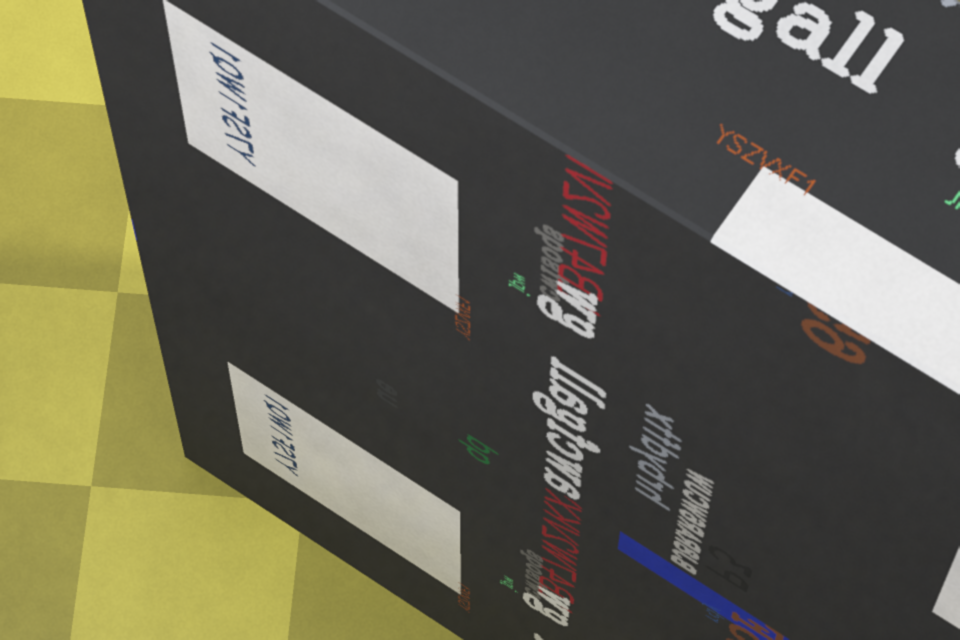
### how far away is the surface at (184, 98) from the camera in this shot
(a) 118.3 cm (b) 245.7 cm (c) 27.4 cm (d) 56.9 cm
(d) 56.9 cm

### Roughly how much farther back than the surface at (489, 425) is the surface at (168, 357)?
(a) 9.2 cm (b) 19.7 cm
(a) 9.2 cm

### Which is closer: the surface at (573, 543), the surface at (941, 576)?
(a) the surface at (573, 543) (b) the surface at (941, 576)
(b) the surface at (941, 576)

### Give me the range from the camera to the surface at (700, 557).
(a) 60.1 cm (b) 18.3 cm (c) 33.2 cm (d) 10.1 cm
(a) 60.1 cm

### What's the camera's distance to the surface at (197, 349)?
(a) 68.7 cm (b) 37.4 cm
(a) 68.7 cm

### How far apart are the surface at (489, 425) and the surface at (197, 349) in real space, point to point?
(a) 3.1 cm (b) 9.8 cm (c) 17.3 cm (d) 5.5 cm
(b) 9.8 cm

